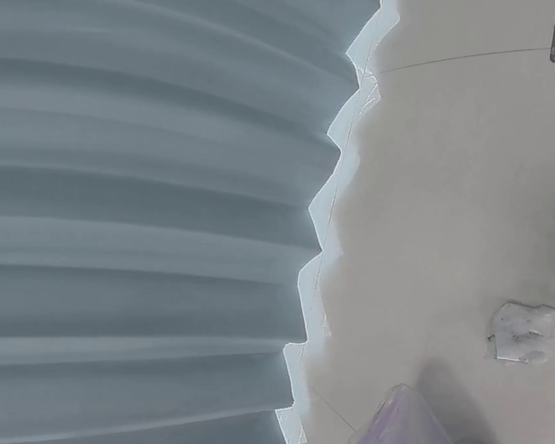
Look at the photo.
Is the surface at (411, 46) further back in the scene than the surface at (218, 382)? (Y/N) N.
What's the 3D distance the surface at (183, 245) to the surface at (237, 140)? ~22.7 cm.
What's the camera depth reading for the surface at (485, 89)? ~48.1 cm.
Need depth of the surface at (304, 224) from the camera. ~81.9 cm.
Kindly provide the distance between the surface at (218, 382) and the surface at (376, 221). ~52.9 cm.
